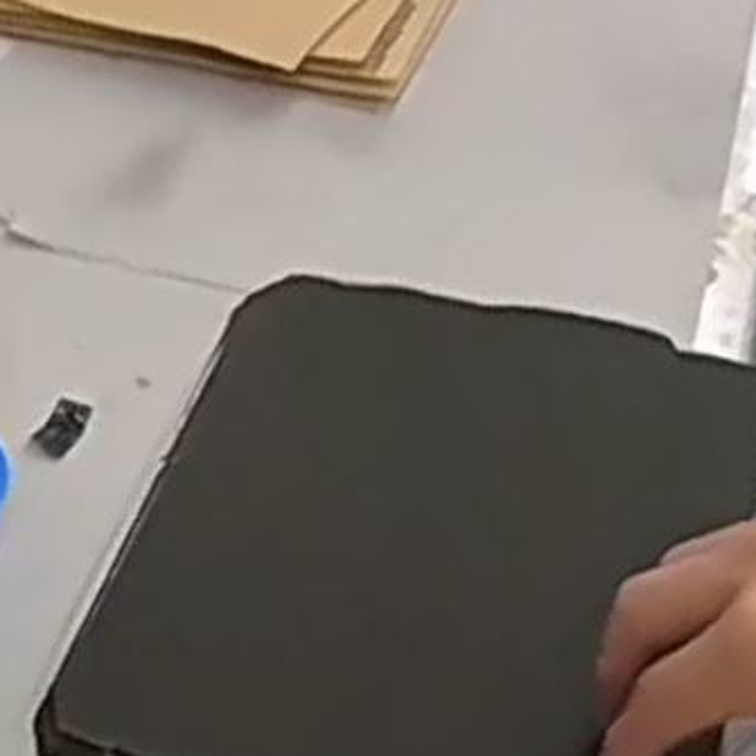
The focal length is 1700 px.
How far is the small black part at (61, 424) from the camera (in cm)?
65.0
